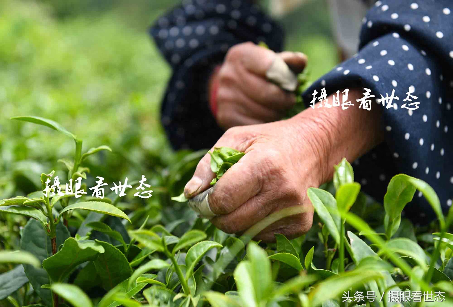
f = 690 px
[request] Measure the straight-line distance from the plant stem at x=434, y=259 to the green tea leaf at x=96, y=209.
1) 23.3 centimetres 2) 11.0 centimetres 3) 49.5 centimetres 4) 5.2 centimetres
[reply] 1
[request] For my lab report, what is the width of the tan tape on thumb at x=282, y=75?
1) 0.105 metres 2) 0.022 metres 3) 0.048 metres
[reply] 2
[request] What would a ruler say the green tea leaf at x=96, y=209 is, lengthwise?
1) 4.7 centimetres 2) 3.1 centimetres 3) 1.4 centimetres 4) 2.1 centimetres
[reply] 1
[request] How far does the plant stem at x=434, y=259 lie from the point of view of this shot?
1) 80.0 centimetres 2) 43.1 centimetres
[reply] 2
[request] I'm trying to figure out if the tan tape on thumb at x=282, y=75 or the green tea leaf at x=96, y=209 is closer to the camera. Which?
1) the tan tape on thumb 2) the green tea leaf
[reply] 2
